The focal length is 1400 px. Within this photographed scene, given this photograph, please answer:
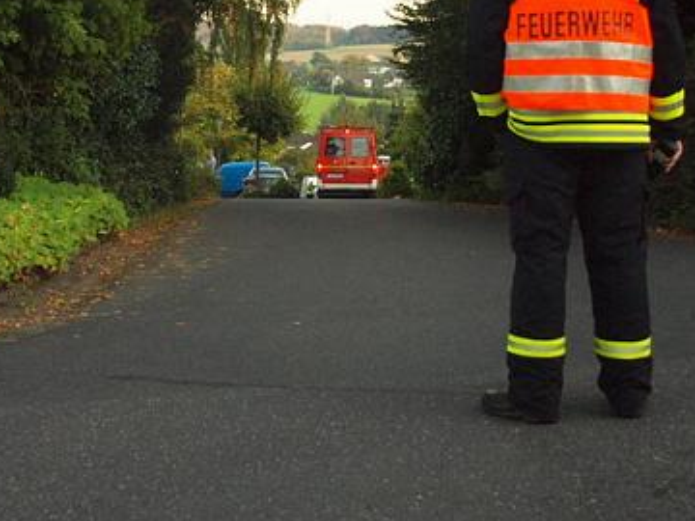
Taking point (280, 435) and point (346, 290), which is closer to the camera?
point (280, 435)

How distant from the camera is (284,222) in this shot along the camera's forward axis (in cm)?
2027

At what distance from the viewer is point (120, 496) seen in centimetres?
428

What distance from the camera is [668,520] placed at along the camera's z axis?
400cm

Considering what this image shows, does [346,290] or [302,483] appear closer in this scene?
[302,483]

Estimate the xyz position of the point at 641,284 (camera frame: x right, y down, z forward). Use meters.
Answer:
(1.07, 0.09, 5.17)

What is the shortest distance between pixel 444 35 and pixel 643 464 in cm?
2021

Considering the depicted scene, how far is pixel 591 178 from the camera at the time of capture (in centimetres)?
515

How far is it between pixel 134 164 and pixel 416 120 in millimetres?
21111

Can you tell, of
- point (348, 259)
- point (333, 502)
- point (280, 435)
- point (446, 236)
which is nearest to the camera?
point (333, 502)

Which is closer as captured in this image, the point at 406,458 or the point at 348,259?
the point at 406,458

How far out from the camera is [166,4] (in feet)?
70.2

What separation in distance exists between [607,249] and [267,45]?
33.2 meters

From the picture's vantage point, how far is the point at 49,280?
33.4ft

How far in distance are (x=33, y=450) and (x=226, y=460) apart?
2.35 ft

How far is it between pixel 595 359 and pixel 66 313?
3.82 meters

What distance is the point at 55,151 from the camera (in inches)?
606

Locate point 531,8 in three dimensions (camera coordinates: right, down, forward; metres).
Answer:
(0.66, -0.90, 4.99)

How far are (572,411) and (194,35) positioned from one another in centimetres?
1998

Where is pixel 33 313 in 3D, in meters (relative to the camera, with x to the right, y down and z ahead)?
(-2.01, 0.34, 8.87)

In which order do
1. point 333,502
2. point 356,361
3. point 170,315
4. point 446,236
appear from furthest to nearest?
1. point 446,236
2. point 170,315
3. point 356,361
4. point 333,502

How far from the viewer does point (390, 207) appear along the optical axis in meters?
27.3

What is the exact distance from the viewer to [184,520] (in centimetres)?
405
